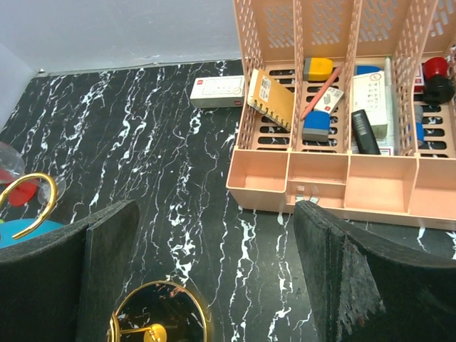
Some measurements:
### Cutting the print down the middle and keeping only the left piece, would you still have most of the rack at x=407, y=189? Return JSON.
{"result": "no"}

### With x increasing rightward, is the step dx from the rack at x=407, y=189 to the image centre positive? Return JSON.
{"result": "no"}

